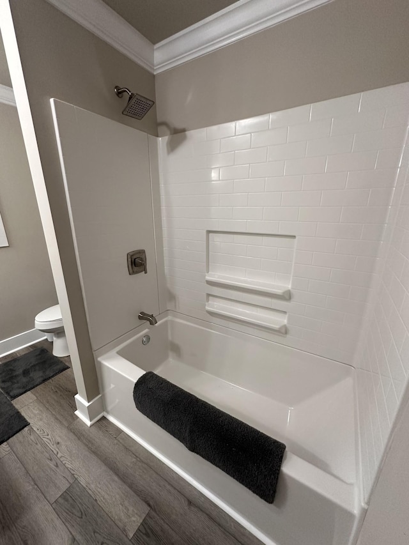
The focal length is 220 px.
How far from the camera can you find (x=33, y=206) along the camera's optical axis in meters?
2.08

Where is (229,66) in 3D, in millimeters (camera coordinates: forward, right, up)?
(1216, 138, 1154)

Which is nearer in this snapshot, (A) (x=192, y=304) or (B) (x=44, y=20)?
(B) (x=44, y=20)

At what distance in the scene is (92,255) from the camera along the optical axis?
124 centimetres

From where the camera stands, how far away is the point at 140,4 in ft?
3.57

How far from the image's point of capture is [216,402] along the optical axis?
60.6 inches

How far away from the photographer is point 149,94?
146cm

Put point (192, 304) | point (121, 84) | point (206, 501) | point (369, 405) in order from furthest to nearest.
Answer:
point (192, 304), point (121, 84), point (206, 501), point (369, 405)

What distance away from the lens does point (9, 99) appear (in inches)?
69.8

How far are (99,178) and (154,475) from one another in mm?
1639

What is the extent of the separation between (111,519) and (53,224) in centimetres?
140

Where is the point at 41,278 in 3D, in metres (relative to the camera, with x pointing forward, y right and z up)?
(2.24, -1.68, -0.06)

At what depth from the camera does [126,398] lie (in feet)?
4.14

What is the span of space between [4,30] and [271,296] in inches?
69.6

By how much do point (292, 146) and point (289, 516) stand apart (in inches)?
64.7

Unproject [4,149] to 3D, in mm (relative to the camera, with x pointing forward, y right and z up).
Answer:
(1833, -1689, 1034)

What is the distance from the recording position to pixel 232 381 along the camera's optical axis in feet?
5.47

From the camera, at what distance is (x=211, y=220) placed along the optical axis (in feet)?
4.89

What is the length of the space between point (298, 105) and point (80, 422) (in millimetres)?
2279

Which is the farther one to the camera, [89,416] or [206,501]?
[89,416]

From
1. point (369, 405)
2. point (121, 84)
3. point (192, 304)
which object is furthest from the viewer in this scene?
point (192, 304)

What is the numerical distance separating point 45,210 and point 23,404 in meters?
1.45
